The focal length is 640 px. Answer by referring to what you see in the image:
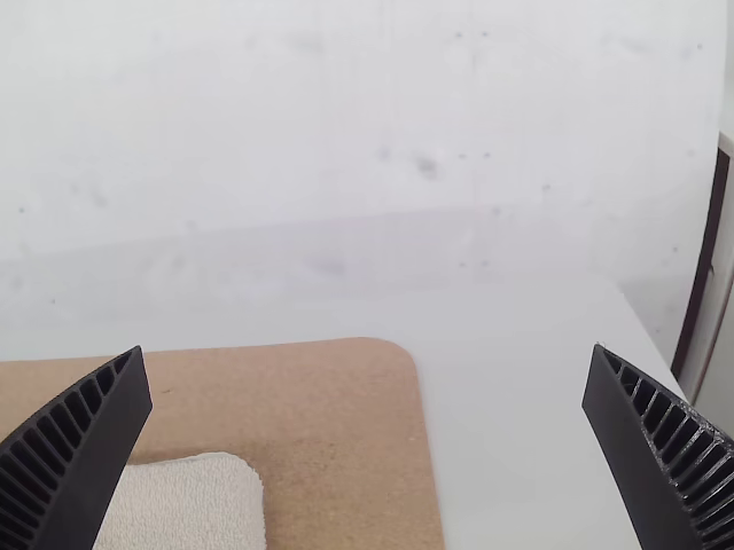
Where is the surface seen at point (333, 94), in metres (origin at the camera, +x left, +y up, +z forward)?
(0.040, 0.185, 0.577)

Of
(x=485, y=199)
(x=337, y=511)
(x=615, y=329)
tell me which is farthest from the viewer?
(x=485, y=199)

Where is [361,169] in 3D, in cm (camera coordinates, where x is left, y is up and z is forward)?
(1.4, 12.0, 62.5)

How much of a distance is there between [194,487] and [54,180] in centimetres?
42.9

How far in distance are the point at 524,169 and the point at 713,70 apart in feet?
0.852

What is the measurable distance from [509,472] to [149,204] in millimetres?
472

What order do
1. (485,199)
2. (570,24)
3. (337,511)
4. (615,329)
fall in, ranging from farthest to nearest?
(485,199), (570,24), (615,329), (337,511)

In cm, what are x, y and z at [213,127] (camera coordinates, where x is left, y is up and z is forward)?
(15.9, 15.9, 58.7)

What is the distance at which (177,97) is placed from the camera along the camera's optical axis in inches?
22.26

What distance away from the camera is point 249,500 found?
0.334m

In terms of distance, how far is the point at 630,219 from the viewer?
67.3 centimetres

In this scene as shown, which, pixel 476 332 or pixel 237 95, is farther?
pixel 237 95

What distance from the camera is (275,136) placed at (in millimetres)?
599

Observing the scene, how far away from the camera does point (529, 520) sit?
314mm

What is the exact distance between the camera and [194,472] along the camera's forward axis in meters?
0.356

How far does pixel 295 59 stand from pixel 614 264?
431 mm

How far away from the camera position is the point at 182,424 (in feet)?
1.295

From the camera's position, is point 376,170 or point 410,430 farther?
point 376,170

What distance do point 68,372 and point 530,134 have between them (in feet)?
1.604

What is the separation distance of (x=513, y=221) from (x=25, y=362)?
513 mm

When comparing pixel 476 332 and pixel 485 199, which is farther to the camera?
pixel 485 199

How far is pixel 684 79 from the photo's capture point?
0.569 m

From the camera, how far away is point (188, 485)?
0.348 metres
